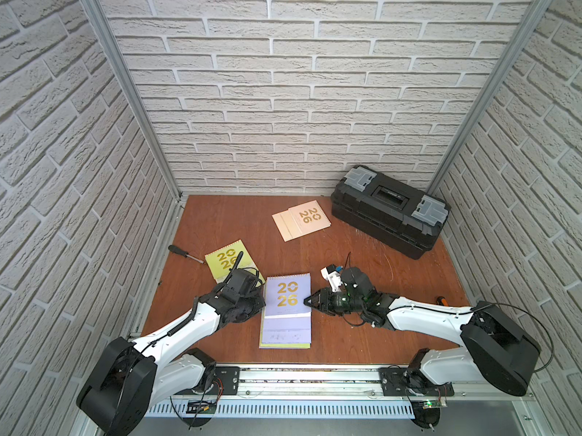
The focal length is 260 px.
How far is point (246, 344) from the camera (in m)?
0.821
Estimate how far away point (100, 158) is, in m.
0.761
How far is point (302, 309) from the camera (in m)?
0.817
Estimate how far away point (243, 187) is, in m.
1.247
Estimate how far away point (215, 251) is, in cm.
102.6
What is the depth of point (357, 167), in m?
1.090
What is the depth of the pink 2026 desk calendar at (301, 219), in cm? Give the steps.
True span ≈ 21.5 cm
Opposite edges: (278, 227), (324, 211)
Span in the image = sqrt((324 - 278)^2 + (227 - 211)^2) = 49 px
Distance from the camera = focal length * true span / span in the image = 260 * 21.5 / 49 = 114.1 cm
